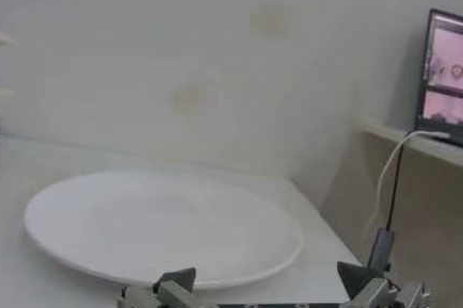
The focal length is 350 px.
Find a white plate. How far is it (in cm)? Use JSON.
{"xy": [129, 225], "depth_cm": 42.2}
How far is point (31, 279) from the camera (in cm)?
30.0
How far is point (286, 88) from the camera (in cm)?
75.2
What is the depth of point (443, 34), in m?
0.716
